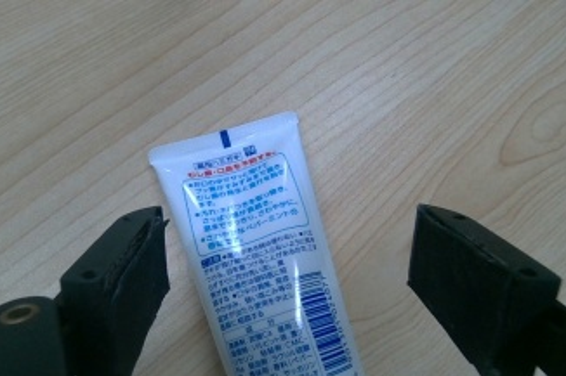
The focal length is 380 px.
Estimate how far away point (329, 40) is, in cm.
16.9
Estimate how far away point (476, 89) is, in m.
0.167
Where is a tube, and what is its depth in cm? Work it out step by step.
Position in the image: (256, 260)
Opposite edges: (200, 298), (332, 263)
Apparent span = √((332 − 200)² + (298 − 263)²) = 137 px
Physical span ≈ 4.9 cm
Depth = focal length × physical span ÷ apparent span = 380 × 4.9 ÷ 137 = 13.6 cm
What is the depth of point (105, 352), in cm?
7.0
